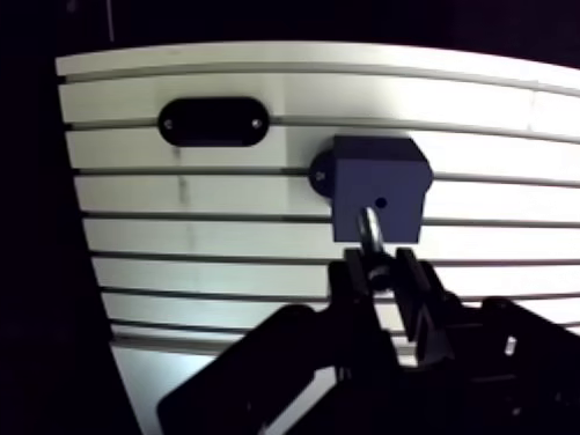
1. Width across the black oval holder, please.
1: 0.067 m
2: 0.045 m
2: 0.045 m
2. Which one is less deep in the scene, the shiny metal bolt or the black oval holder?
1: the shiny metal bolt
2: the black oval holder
1: the shiny metal bolt
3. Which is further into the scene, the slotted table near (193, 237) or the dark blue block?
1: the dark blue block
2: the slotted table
2: the slotted table
